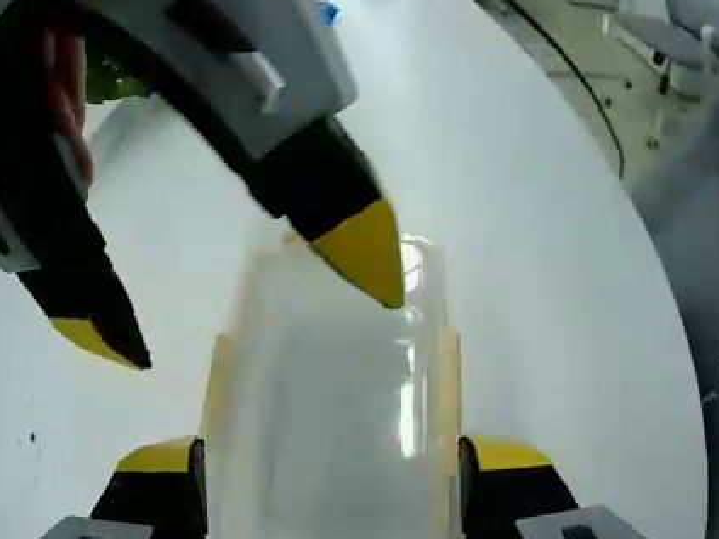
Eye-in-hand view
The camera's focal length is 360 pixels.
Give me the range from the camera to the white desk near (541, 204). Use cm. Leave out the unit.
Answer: 26.3
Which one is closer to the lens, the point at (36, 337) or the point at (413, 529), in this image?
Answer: point at (413, 529)
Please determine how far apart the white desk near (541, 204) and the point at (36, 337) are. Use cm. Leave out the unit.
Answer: 54.6
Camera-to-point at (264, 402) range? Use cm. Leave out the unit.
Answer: 22.1
